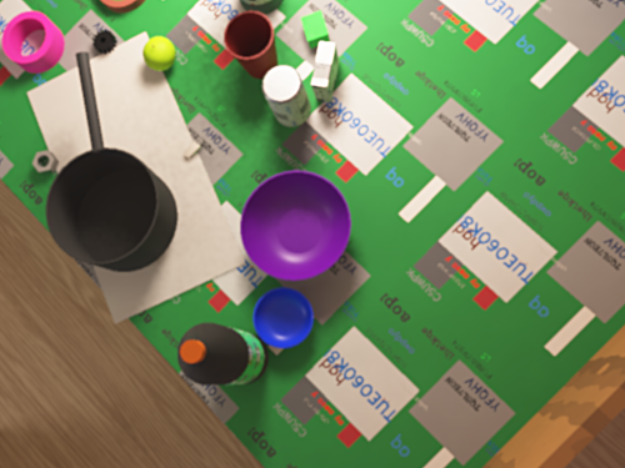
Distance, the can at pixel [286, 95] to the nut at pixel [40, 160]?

1.6 ft

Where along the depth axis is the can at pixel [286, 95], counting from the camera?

3.9 ft

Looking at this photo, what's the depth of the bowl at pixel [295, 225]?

4.2 ft

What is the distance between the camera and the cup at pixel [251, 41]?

4.4 ft

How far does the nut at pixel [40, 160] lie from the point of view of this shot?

4.5 ft

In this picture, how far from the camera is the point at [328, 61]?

4.1 ft

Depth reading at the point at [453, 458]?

3.9 ft

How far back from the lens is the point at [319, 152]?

4.3 ft

